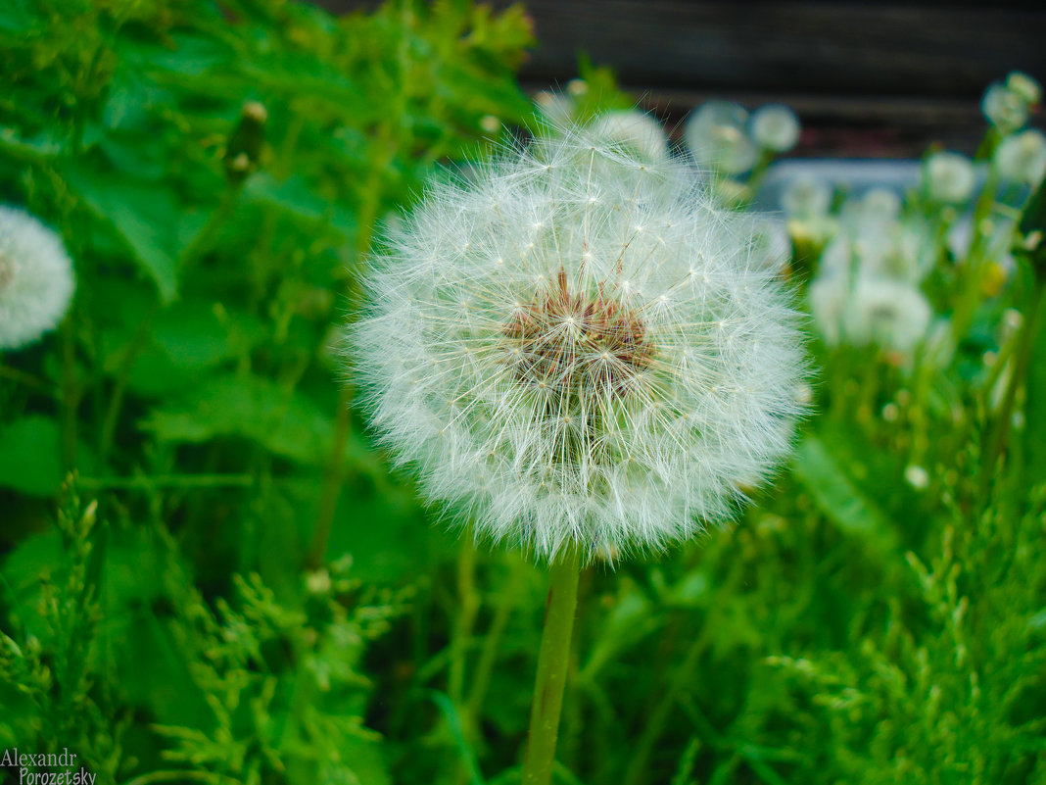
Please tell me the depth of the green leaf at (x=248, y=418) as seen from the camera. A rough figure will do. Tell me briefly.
The camera is 22 centimetres from the green leaf at (x=248, y=418).
